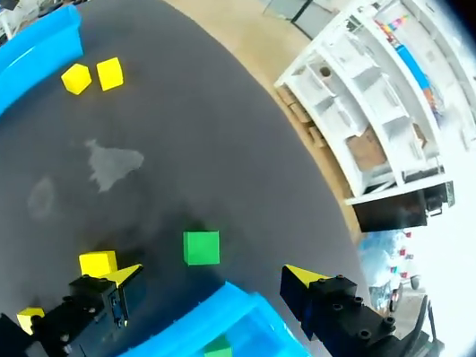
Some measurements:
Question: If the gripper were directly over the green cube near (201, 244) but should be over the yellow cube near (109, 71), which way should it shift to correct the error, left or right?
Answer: Left

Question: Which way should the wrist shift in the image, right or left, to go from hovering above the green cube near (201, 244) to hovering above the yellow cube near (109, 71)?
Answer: Left

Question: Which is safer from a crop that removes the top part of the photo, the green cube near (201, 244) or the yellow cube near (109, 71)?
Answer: The green cube

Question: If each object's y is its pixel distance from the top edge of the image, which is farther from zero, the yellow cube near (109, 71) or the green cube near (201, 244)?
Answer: The green cube

